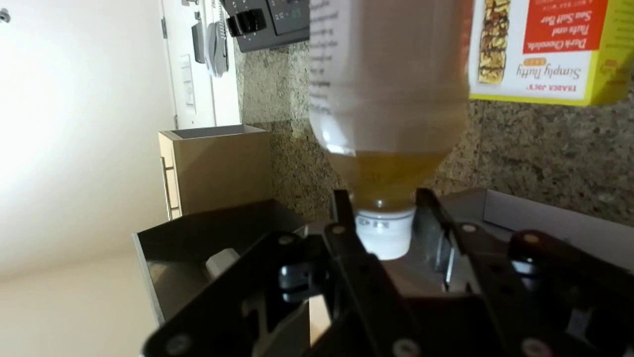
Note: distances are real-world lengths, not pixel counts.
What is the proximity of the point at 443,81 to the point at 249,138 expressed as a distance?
105.1 cm

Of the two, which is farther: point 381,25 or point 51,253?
point 51,253

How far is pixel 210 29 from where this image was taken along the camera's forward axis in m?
1.482

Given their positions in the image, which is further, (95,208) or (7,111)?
(95,208)

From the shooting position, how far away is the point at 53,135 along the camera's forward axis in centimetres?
221.4

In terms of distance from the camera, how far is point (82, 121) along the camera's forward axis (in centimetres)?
228.1

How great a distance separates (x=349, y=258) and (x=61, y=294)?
2.605 m

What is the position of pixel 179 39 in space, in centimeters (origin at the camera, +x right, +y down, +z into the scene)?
(-79.6, -79.2, 206.8)

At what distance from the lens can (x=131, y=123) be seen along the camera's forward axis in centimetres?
242.6

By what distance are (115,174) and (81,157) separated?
21.9 centimetres

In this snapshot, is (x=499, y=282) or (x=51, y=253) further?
(x=51, y=253)

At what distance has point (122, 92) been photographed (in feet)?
7.735

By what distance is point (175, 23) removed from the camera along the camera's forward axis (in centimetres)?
207.1

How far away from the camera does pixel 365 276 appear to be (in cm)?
9.5

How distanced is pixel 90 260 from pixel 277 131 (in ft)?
6.889

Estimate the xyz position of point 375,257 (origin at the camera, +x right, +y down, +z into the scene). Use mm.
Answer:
(16, 22, 104)

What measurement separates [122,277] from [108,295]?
18.8 cm

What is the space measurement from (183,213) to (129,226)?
1.749 metres

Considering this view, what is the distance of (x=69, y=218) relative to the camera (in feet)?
7.732

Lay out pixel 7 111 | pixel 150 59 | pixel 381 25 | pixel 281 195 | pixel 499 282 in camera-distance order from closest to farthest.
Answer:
1. pixel 499 282
2. pixel 381 25
3. pixel 281 195
4. pixel 7 111
5. pixel 150 59

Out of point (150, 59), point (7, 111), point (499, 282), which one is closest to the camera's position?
point (499, 282)

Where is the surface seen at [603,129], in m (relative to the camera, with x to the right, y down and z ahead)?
(0.306, -0.053, 0.392)

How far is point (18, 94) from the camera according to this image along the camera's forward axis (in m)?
2.082
